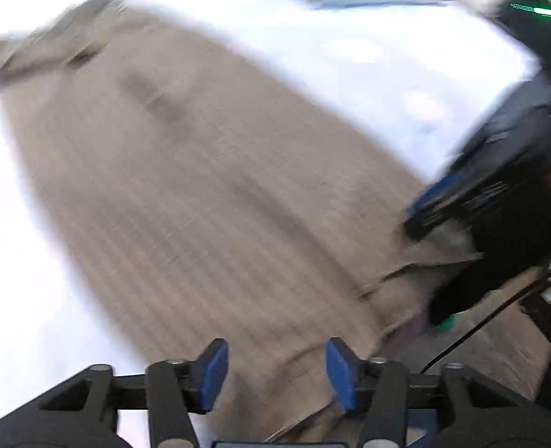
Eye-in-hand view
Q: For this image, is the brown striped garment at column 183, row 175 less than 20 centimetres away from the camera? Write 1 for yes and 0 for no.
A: 0
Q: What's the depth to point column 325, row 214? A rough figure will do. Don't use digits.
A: twenty-seven centimetres
